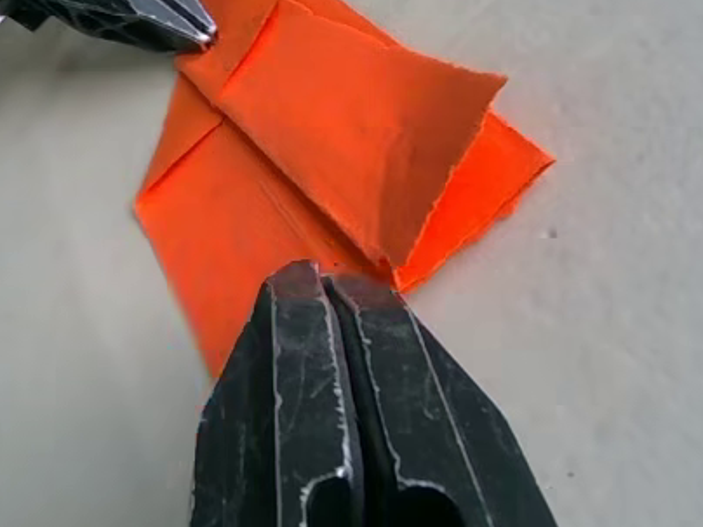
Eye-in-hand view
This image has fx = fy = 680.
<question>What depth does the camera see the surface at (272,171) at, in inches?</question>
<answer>6.1 in from the camera.</answer>
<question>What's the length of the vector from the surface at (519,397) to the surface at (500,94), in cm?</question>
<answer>Approximately 5.8 cm.</answer>
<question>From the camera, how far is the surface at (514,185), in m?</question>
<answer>The camera is 0.125 m from the surface at (514,185).</answer>
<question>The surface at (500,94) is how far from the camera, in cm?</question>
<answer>It's about 13.5 cm away.</answer>
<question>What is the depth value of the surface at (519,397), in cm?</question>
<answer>Depth: 11.5 cm.</answer>
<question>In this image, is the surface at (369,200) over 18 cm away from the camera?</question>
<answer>No</answer>
